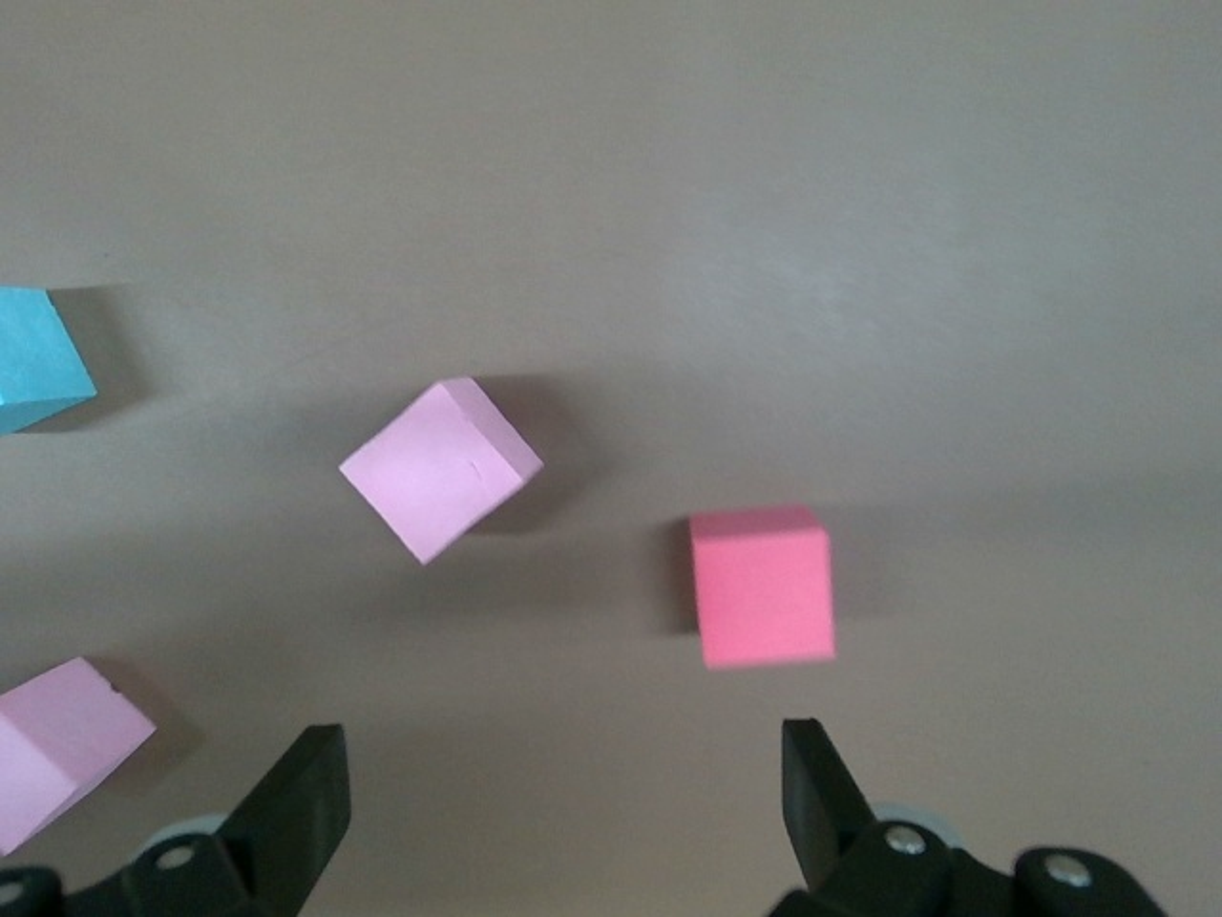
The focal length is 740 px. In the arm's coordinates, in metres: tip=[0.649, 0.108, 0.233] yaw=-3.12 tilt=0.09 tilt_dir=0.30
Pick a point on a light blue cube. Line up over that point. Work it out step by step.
Light blue cube: at (44, 377)
Spot straight below the gripper: (629, 513)
Offset right in the picture ≈ -0.294 m
Offset up in the picture ≈ 0.076 m
Picture right, in the arm's axes = (cos(yaw), sin(yaw)) = (cos(-3.12), sin(-3.12)) = (-1.000, -0.022)
Picture up, in the arm's axes = (-sin(yaw), cos(yaw)) = (0.022, -1.000)
Move = offset right * picture right + offset up * picture up = -0.294 * (-1.000, -0.022) + 0.076 * (0.022, -1.000) = (0.296, -0.070) m
Target = tip + move = (0.649, 0.108) + (0.296, -0.070) = (0.945, 0.038) m
Length of the move = sqrt(0.296^2 + (-0.070)^2) = 0.304 m
Lined up to begin with (within 0.02 m)? 0.304 >= 0.02, so no
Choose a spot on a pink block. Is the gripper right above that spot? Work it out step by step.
Pink block: at (447, 459)
Spot straight below the gripper: (629, 513)
Offset right in the picture ≈ -0.076 m
Offset up in the picture ≈ 0.038 m
Picture right, in the arm's axes = (cos(yaw), sin(yaw)) = (cos(-3.12), sin(-3.12)) = (-1.000, -0.022)
Picture up, in the arm's axes = (-sin(yaw), cos(yaw)) = (0.022, -1.000)
Move = offset right * picture right + offset up * picture up = -0.076 * (-1.000, -0.022) + 0.038 * (0.022, -1.000) = (0.077, -0.036) m
Target = tip + move = (0.649, 0.108) + (0.077, -0.036) = (0.726, 0.072) m
Length of the move = sqrt(0.077^2 + (-0.036)^2) = 0.085 m
Lined up (within 0.02 m)? 0.085 >= 0.02, so no
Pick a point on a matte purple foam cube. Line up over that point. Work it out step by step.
Matte purple foam cube: at (69, 726)
Spot straight below the gripper: (629, 513)
Offset right in the picture ≈ -0.298 m
Offset up in the picture ≈ -0.110 m
Picture right, in the arm's axes = (cos(yaw), sin(yaw)) = (cos(-3.12), sin(-3.12)) = (-1.000, -0.022)
Picture up, in the arm's axes = (-sin(yaw), cos(yaw)) = (0.022, -1.000)
Move = offset right * picture right + offset up * picture up = -0.298 * (-1.000, -0.022) + (-0.110) * (0.022, -1.000) = (0.296, 0.117) m
Target = tip + move = (0.649, 0.108) + (0.296, 0.117) = (0.945, 0.225) m
Length of the move = sqrt(0.296^2 + 0.117^2) = 0.318 m
Lined up to begin with (within 0.02 m)? 0.318 >= 0.02, so no
